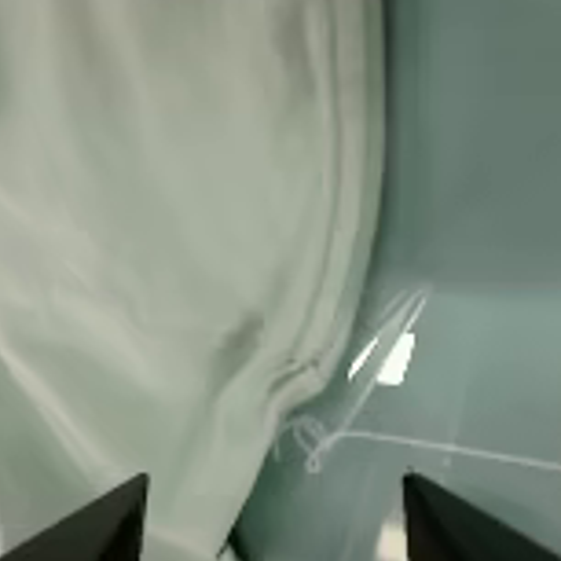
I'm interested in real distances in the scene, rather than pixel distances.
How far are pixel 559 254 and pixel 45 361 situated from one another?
192mm

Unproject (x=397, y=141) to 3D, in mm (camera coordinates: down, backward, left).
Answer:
(-29, -178, -24)

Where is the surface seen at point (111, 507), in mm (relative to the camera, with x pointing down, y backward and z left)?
(46, -167, 34)

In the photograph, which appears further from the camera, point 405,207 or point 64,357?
point 64,357

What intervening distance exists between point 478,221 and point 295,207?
4.6cm

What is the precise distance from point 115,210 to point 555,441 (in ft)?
0.43

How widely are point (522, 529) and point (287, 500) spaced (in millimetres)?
76

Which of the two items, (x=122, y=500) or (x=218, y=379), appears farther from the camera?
(x=218, y=379)

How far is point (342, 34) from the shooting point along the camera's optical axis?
175 millimetres

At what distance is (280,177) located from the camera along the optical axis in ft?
0.66

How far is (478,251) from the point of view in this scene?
0.586 feet

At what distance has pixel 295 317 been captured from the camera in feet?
0.71

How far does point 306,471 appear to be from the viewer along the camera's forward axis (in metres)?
0.24

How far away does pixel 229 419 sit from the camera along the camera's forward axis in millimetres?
253

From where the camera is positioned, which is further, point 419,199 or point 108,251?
point 108,251

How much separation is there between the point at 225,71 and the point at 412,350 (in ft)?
0.26

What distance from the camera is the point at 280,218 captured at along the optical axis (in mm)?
205

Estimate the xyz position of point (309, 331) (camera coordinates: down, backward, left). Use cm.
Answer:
(1.3, -21.6, -0.8)

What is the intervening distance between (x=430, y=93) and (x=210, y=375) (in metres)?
0.11

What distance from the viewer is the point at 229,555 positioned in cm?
29.4

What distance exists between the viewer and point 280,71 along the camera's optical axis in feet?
0.61
